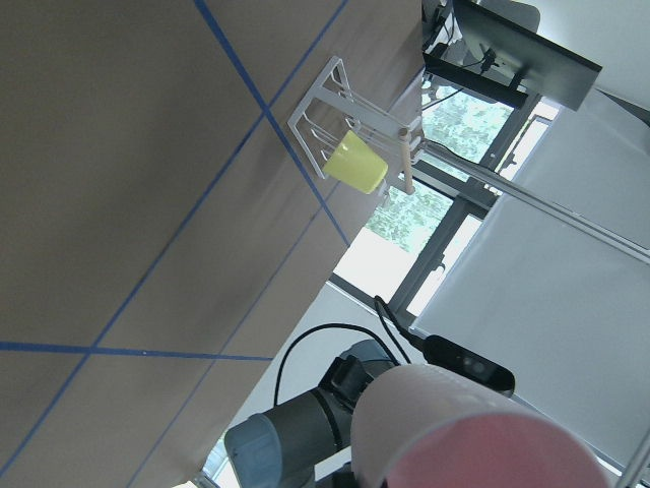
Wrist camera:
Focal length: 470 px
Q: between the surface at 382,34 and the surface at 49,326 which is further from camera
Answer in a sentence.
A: Out of the surface at 382,34 and the surface at 49,326, the one further from the camera is the surface at 382,34.
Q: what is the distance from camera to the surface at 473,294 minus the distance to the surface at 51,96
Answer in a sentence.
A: Relative to the camera, the surface at 473,294 is deeper than the surface at 51,96 by 210.4 centimeters.
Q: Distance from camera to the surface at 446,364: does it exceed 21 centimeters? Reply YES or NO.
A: YES
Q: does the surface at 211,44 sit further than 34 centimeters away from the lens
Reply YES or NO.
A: YES
